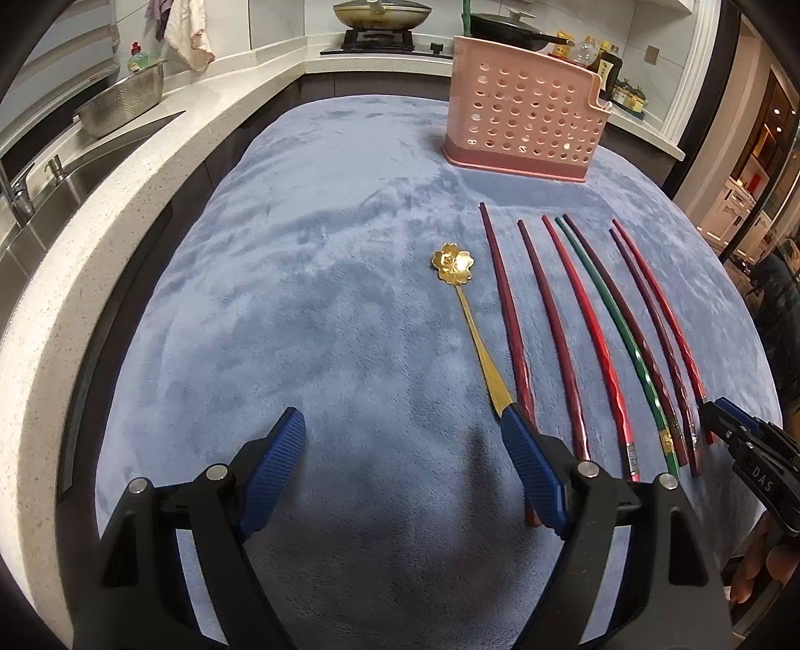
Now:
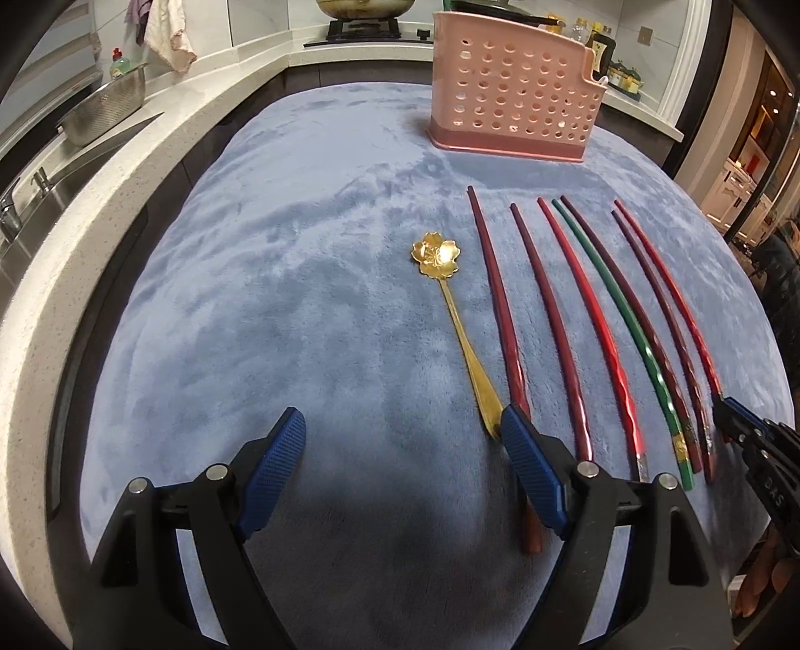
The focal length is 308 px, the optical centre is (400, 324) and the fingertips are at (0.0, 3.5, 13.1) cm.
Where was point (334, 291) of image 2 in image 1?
[364, 291]
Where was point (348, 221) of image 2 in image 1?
[373, 229]
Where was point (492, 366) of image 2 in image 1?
[501, 361]
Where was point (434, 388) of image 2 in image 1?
[452, 377]
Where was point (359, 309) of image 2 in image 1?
[387, 307]
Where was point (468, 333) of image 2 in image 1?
[480, 333]
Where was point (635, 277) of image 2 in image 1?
[628, 290]
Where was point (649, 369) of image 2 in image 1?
[638, 370]
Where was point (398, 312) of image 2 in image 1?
[420, 311]
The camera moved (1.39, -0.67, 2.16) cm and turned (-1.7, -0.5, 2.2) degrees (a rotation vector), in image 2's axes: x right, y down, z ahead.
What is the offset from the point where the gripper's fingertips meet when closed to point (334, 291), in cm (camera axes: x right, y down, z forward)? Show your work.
In image 1: (364, 291)
Lens distortion: small
With the camera's turn undone = (364, 291) rotated by (1.7, 0.5, -2.2) degrees = (365, 283)
Shift in x = 365 - 334 = 31 px
Pixels from centre = 365 - 400 = -35 px
Depth = (focal length * move right - pixels from centre * move ahead) / shift = (308 * 1.39 - (-35) * 2.16) / 31 = (428.12 - (-75.6)) / 31 = 503.72 / 31 = 16.2 cm
Right of the camera = (x - centre x) * depth / focal length = (334 - 400) * 16.2 / 308 = -3.5 cm
Down from the camera = (y - centre y) * depth / focal length = (291 - 324) * 16.2 / 308 = -1.7 cm
Offset = (right, down, depth) - fingertips = (-3.5, -1.7, 16.2) - (0.0, 3.5, 13.1) = (-3.5, -5.2, 3.1) cm
If I closed now, would that point be between the fingertips? no
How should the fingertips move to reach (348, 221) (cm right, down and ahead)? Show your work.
In image 1: (373, 229)
Lens distortion: small
With the camera's turn undone = (373, 229) rotated by (1.7, 0.5, -2.2) degrees = (372, 220)
Shift in x = 372 - 348 = 24 px
Pixels from centre = 372 - 400 = -28 px
Depth = (focal length * move right - pixels from centre * move ahead) / shift = (308 * 1.39 - (-28) * 2.16) / 24 = (428.12 - (-60.48)) / 24 = 488.6 / 24 = 20.4 cm
Right of the camera: about -3.6 cm
Down from the camera: about -7.1 cm
Offset = (right, down, depth) - fingertips = (-3.6, -7.1, 20.4) - (0.0, 3.5, 13.1) = (-3.6, -10.6, 7.3) cm
If I closed now, would that point be between the fingertips? no
